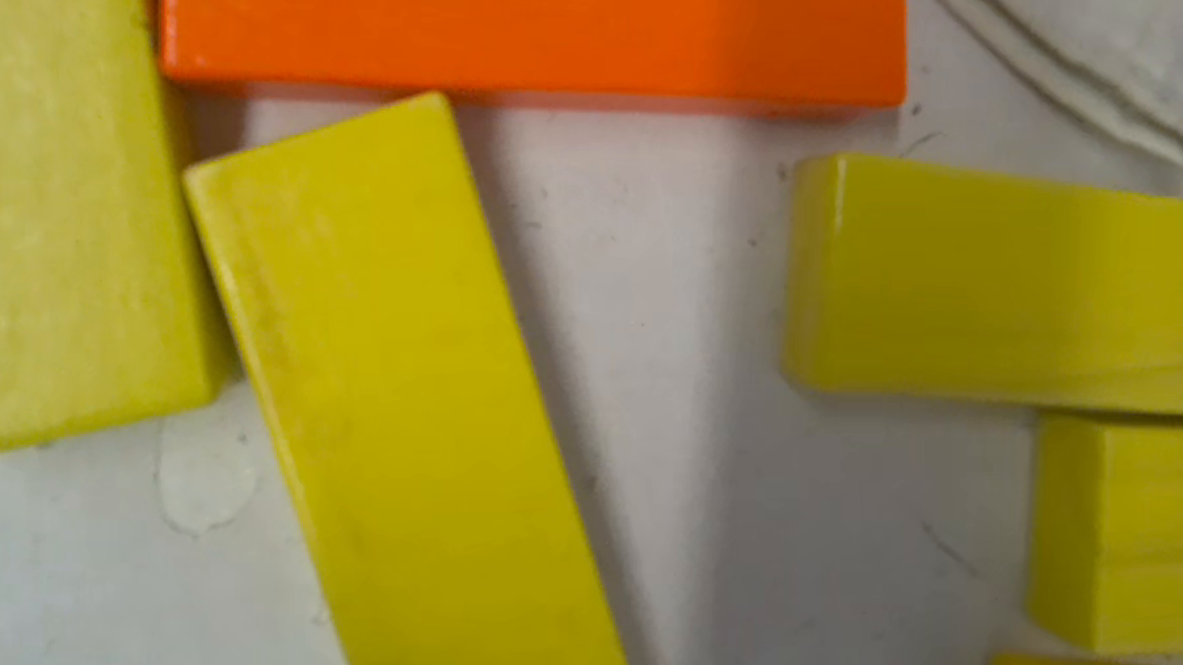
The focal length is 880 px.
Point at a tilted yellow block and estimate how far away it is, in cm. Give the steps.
Location: (420, 505)
Edges: (318, 572), (571, 487)
Size in pixels = sqrt((571 - 318)^2 + (572 - 487)^2) = 267 px
True size ≈ 2.9 cm
Depth = focal length * true size / size in pixels = 880 * 2.9 / 267 = 9.6 cm
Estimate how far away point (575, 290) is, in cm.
12.1
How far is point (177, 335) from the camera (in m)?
0.094
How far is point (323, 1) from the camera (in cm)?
10.1
